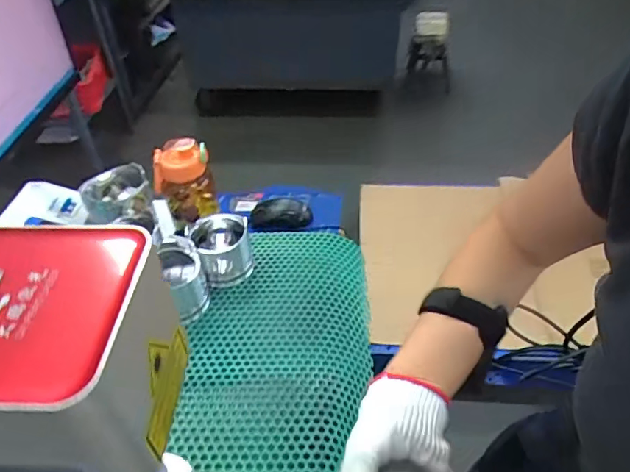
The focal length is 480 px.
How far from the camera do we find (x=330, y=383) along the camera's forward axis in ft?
2.082

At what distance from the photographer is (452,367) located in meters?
0.381

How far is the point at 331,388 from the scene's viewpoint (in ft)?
2.064

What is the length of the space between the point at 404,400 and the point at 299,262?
1.484ft

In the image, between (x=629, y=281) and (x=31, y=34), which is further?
(x=31, y=34)

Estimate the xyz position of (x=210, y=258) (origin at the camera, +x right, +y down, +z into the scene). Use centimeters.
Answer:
(-15.8, 3.4, 72.7)

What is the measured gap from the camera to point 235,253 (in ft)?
2.423

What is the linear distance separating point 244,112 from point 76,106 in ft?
3.007

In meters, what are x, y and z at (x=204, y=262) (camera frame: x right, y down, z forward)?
(-0.166, 0.041, 0.730)

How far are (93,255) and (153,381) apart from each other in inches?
2.81

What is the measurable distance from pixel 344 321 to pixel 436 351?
13.57 inches

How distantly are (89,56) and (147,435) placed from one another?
234.7 cm

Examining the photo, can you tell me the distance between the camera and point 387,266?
72.80 inches

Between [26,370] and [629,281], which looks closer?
[26,370]

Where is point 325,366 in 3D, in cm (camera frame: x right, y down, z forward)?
(1.4, 17.7, 65.4)

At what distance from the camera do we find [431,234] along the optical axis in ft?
6.197

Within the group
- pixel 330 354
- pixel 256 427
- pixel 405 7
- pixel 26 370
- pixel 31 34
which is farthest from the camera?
pixel 405 7

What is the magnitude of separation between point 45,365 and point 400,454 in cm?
23.5

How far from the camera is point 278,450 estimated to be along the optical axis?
1.846 feet

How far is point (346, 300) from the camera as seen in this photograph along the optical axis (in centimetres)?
75.8

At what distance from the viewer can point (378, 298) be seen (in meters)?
1.738

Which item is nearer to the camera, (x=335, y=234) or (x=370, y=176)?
(x=335, y=234)

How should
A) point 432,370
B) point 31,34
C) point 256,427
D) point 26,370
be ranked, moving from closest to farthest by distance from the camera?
point 26,370 < point 432,370 < point 256,427 < point 31,34
